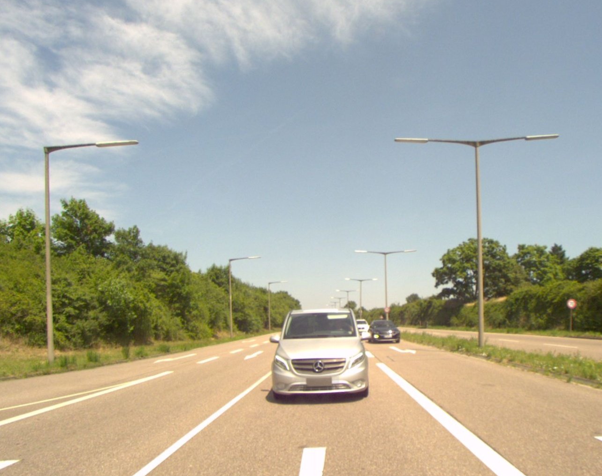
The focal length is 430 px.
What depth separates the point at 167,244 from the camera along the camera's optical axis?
44.2m

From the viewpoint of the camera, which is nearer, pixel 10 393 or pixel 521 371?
pixel 521 371

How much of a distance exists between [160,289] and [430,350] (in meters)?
25.5

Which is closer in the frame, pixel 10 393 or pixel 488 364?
pixel 10 393

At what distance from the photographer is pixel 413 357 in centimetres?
1672

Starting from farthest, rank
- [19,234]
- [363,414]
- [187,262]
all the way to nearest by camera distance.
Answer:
[187,262] > [19,234] > [363,414]

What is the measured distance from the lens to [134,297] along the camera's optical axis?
27466 millimetres

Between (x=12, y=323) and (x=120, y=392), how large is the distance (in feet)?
47.3

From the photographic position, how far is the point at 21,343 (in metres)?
22.0

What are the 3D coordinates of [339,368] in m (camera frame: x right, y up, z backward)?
(0.73, -2.39, -7.49)

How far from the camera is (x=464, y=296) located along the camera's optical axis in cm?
6567

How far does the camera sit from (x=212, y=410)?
8067 mm

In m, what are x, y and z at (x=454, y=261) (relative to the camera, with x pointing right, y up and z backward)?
(22.37, -3.49, -60.31)

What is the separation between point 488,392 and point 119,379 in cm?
1154

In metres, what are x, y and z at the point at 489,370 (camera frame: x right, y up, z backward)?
(5.76, -3.98, -12.02)

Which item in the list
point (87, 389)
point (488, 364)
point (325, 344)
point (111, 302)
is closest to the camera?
point (325, 344)

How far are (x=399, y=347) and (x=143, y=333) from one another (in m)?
17.0

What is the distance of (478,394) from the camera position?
27.4 ft

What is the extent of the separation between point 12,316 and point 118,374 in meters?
10.4

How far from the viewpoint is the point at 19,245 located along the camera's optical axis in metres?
29.3

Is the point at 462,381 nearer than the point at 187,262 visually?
Yes

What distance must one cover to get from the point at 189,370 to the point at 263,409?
8.74m

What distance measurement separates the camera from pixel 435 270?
64795mm
